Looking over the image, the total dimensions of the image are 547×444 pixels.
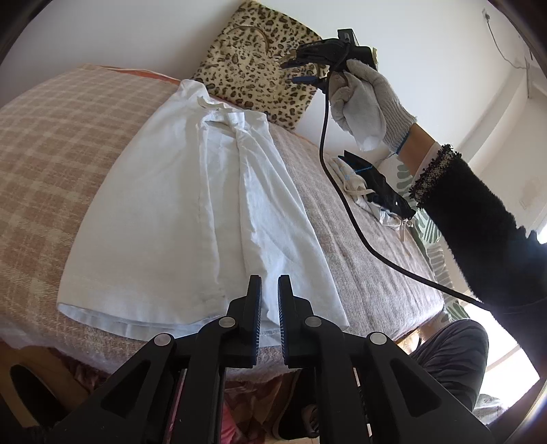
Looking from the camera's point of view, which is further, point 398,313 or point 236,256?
point 398,313

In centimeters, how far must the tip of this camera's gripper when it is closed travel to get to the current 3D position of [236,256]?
4.5

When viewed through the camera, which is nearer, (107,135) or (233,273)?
(233,273)

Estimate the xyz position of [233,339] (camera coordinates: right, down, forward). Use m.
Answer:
(-0.014, 0.044, 0.072)

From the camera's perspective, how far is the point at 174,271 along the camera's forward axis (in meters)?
0.128

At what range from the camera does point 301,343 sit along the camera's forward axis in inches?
2.81

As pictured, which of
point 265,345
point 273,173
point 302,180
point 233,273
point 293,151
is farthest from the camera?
point 293,151

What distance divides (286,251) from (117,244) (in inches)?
5.70

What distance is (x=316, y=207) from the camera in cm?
32.0

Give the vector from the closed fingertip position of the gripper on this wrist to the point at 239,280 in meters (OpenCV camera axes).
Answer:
(-0.023, 0.005, 0.020)

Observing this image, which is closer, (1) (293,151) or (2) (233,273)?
(2) (233,273)

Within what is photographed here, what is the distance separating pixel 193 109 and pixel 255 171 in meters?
0.185

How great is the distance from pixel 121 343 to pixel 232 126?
33.9 cm

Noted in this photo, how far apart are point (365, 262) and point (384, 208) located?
258mm

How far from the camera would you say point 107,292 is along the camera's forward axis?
89 mm

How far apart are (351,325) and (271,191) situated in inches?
7.05

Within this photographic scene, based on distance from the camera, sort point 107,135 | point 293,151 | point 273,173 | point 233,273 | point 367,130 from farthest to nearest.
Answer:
point 293,151, point 273,173, point 367,130, point 107,135, point 233,273

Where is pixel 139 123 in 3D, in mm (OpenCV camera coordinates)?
(-178, -140, 221)

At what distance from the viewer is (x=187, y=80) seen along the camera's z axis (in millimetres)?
373

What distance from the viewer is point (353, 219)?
1.257 ft

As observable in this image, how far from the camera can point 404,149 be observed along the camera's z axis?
0.215 meters

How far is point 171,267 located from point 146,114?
0.849ft

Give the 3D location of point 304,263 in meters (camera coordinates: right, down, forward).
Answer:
(0.033, 0.036, 0.198)

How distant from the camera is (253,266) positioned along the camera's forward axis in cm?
16.1

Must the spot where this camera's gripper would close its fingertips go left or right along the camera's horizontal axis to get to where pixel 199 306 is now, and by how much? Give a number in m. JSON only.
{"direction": "left", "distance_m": 0.043}

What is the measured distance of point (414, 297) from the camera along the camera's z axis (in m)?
0.338

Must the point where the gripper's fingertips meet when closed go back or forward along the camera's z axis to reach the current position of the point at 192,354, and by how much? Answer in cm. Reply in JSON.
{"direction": "back", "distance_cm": 7.1}
